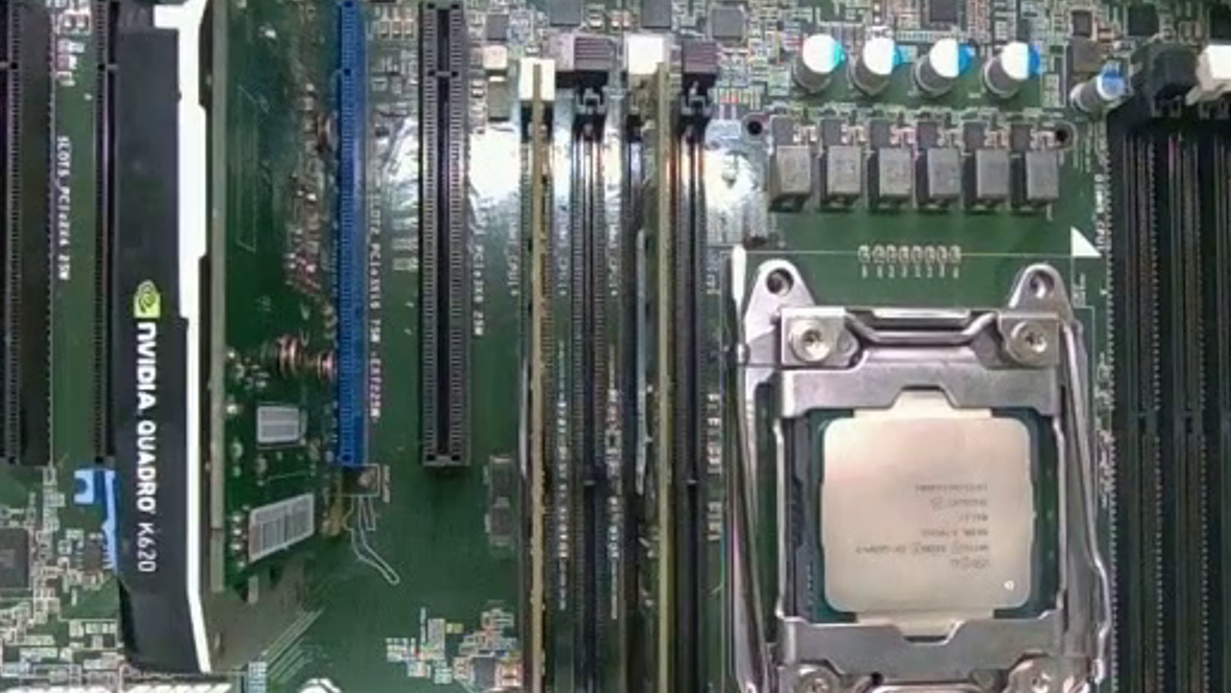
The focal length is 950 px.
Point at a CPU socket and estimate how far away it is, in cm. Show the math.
Pixel: (928, 512)
Edge pixels: (729, 509), (1090, 500)
Apparent size = sqrt((1090 - 729)^2 + (509 - 500)^2) = 361 px
Actual size: about 7.6 cm
Distance from the camera = focal length * actual size / apparent size = 950 * 7.6 / 361 = 20.0 cm
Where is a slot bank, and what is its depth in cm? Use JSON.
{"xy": [1210, 433], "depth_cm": 20.0}
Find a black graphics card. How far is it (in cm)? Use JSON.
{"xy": [156, 385], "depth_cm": 11.8}
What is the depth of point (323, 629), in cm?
18.6
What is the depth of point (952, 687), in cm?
19.0
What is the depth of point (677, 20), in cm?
19.4
